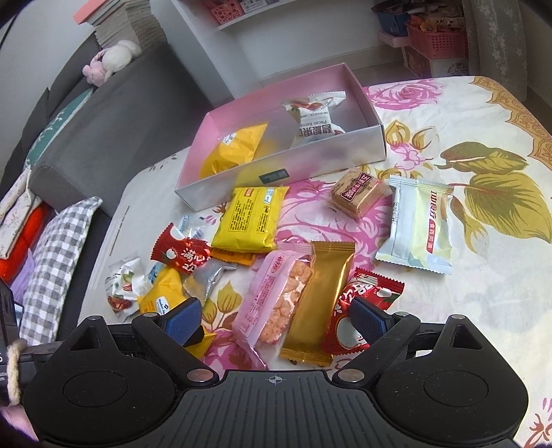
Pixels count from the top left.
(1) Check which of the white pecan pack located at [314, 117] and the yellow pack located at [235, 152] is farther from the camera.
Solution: The yellow pack.
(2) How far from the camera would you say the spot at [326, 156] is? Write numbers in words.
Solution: Twenty-five centimetres.
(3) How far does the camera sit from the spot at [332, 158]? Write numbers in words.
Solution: Twenty-five centimetres.
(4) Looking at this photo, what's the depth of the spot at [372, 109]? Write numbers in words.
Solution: Twenty-three centimetres.
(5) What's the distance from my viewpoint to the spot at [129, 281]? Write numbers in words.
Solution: Twenty-nine centimetres.
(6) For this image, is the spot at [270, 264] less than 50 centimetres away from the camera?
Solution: Yes.
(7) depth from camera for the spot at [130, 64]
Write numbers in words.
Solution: Sixty-one centimetres.
